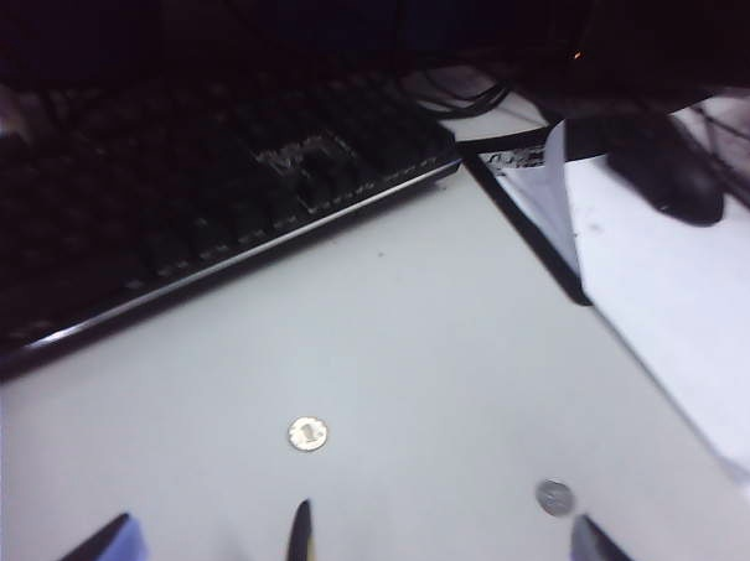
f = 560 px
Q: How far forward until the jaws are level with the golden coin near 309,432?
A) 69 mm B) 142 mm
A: B
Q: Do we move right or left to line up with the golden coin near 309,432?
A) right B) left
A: B
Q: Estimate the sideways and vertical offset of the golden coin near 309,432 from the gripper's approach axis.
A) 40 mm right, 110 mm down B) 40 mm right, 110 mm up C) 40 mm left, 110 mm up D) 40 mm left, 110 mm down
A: D
